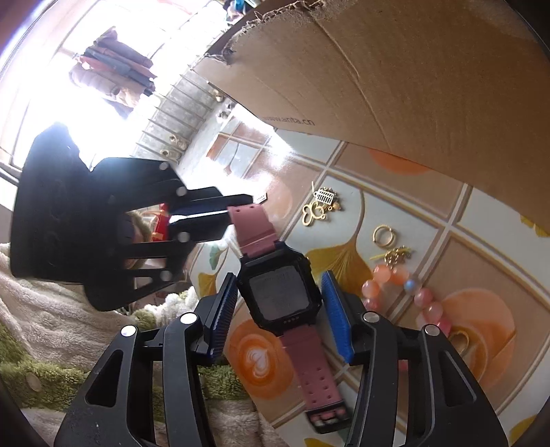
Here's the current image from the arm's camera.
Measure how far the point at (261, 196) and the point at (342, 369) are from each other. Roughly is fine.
17 cm
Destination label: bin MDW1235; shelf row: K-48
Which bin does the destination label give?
MDW1235
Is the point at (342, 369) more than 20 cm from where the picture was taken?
no
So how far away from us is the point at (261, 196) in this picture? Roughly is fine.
21 cm
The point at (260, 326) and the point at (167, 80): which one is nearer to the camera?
the point at (260, 326)
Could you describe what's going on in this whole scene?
A black robotic gripper reaches over a tiled surface with orange and tan patterns, its fingers around a smartwatch with a pink strap. Small pieces of jewellery, including rings and a pink beaded bracelet, lie nearby, with a cardboard box beyond them. In the background there is a metal rack, with clothes hanging near a bright window-like area.
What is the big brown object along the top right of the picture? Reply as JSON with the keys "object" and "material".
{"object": "box", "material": "cardboard"}
